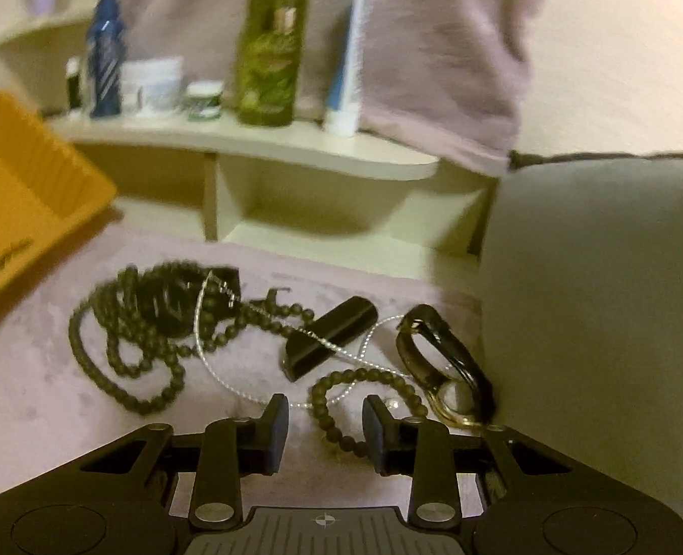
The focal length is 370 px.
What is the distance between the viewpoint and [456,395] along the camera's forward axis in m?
0.21

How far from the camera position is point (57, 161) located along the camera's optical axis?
275mm

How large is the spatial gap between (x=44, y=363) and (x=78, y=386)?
1.43 inches

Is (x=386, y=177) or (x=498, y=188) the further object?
(x=498, y=188)

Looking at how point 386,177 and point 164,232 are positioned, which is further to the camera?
point 164,232

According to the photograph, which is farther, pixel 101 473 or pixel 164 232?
pixel 164 232

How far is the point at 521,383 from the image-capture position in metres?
0.18

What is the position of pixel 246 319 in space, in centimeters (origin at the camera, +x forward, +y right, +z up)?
(23.5, -6.0, -2.6)

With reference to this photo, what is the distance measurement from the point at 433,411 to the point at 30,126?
1.428 ft

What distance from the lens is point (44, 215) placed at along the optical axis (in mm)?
284

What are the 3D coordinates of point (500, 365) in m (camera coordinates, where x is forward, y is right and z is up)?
(0.207, 0.095, -0.051)

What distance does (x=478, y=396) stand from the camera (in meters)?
0.20

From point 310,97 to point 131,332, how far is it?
0.777 feet

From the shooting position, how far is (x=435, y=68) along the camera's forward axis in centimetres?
27.0

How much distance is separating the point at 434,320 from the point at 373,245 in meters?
0.16

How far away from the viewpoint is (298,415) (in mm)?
189

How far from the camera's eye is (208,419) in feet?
0.58

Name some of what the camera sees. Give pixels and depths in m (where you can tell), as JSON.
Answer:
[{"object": "smaller bead bracelet", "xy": [345, 408]}, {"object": "black oblong case", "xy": [330, 329], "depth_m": 0.229}, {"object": "thin silver chain", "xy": [214, 373]}, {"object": "grey cushion", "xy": [617, 317], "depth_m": 0.128}, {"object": "long dark bead necklace", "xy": [123, 337]}, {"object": "gold-rimmed dial", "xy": [446, 362]}]
